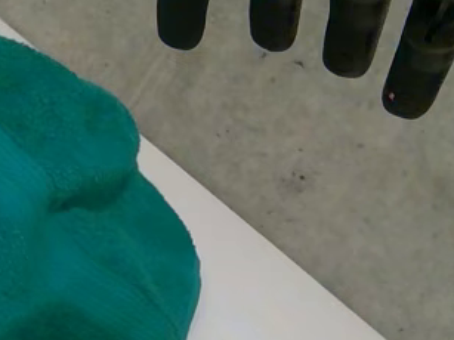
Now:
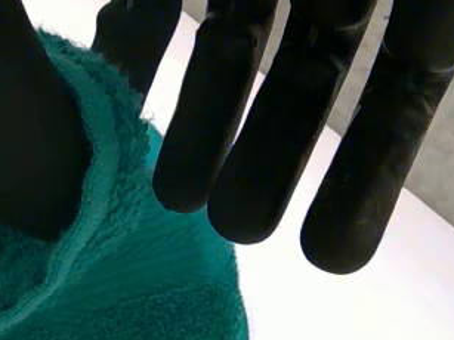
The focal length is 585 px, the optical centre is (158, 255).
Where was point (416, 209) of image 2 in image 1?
[317, 289]
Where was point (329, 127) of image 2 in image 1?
[229, 209]
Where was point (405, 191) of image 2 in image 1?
[303, 274]
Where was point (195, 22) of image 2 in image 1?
hidden
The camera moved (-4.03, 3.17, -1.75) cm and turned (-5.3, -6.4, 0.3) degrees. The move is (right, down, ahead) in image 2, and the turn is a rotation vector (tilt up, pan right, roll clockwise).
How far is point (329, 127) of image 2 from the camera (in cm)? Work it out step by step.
In image 1: (229, 209)
Lens distortion: small
Corrected for the turn = (229, 209) rotated by (5.3, 6.4, -0.3) degrees = (297, 152)
Disparity in x = 297 - 329 = -32 px
Pixels from centre = 297 - 158 = 139 px
Depth = (focal length * move right - pixels from centre * move ahead) / disparity = (585 * (-4.03) - 139 * (-1.75)) / (-32) = (-2357.55 - (-243.25)) / (-32) = -2114.3 / (-32) = 66.1 cm
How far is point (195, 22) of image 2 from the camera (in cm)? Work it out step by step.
In image 1: hidden, so can't triangulate
Depth ≈ 68.6 cm
